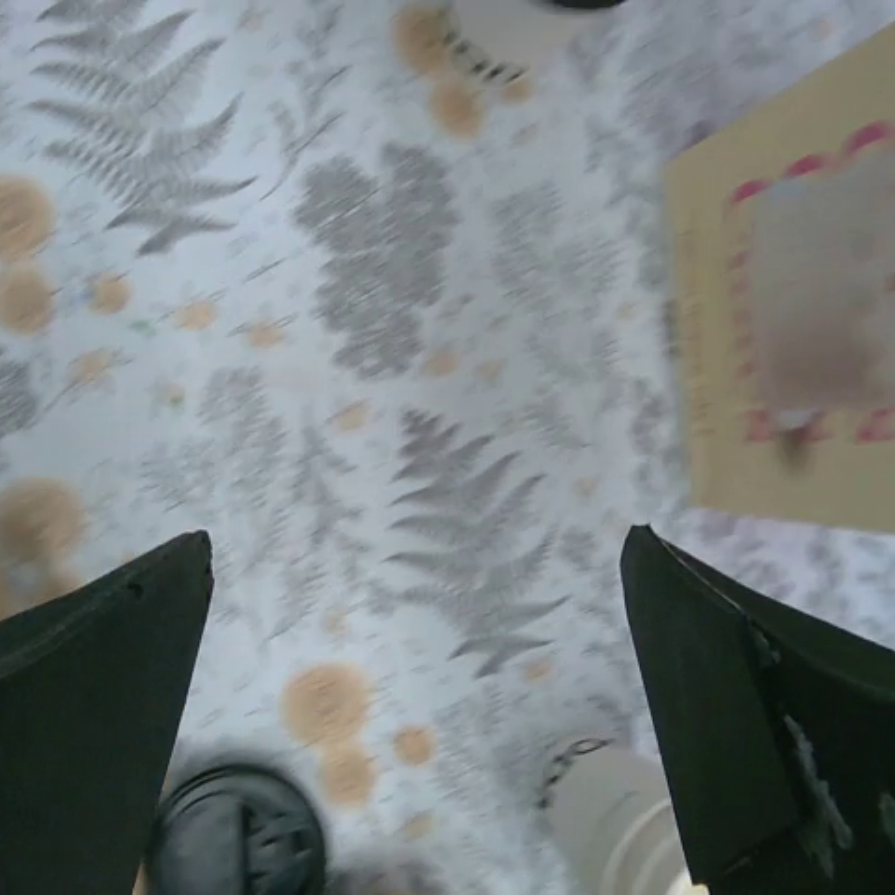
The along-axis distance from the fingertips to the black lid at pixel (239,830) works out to 9 mm.
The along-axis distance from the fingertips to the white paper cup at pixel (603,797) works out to 18 mm.
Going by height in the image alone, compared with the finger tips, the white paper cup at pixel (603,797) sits lower.
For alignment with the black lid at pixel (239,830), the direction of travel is left.
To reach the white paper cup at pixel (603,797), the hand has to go right.
